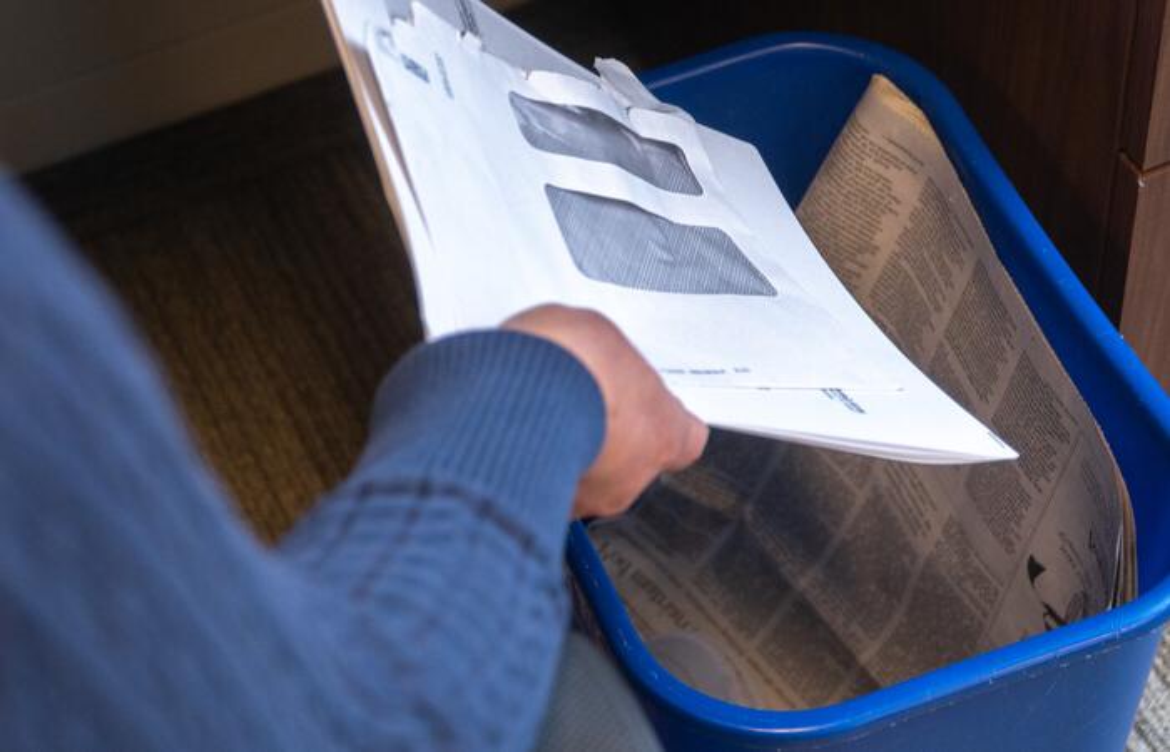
For the newspaper near x=886, y=528, the width is 0.28 m.
